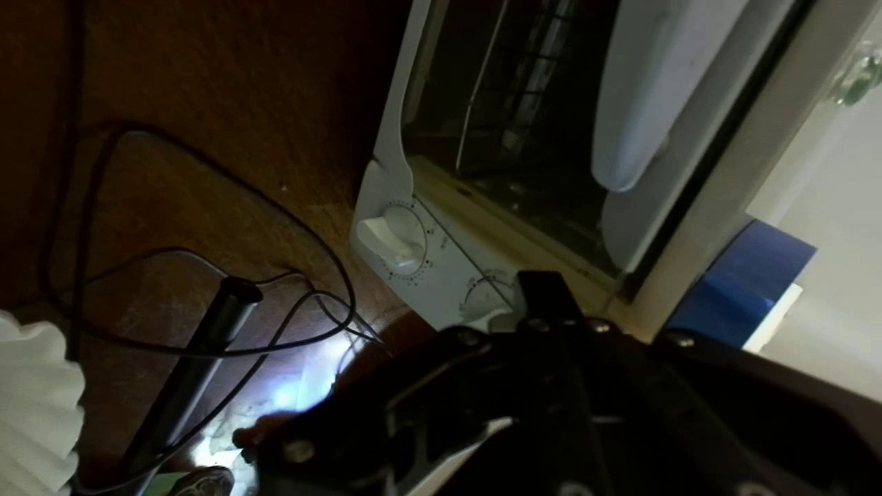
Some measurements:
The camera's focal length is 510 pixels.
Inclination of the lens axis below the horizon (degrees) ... 29
